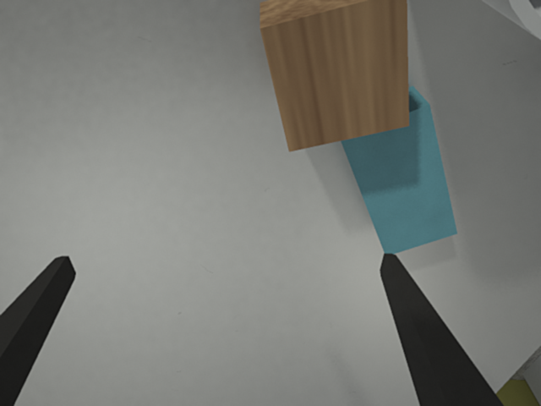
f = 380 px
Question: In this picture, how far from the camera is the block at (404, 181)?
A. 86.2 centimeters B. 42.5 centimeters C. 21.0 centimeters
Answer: C. 21.0 centimeters

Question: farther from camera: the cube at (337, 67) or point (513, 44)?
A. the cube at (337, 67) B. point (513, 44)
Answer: B. point (513, 44)

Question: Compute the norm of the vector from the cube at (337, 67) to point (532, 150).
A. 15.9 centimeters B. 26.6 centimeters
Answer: A. 15.9 centimeters

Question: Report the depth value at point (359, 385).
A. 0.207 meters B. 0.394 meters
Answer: B. 0.394 meters

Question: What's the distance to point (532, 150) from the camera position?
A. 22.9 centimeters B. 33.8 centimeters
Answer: A. 22.9 centimeters

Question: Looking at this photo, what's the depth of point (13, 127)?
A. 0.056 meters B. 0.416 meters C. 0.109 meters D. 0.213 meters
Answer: D. 0.213 meters

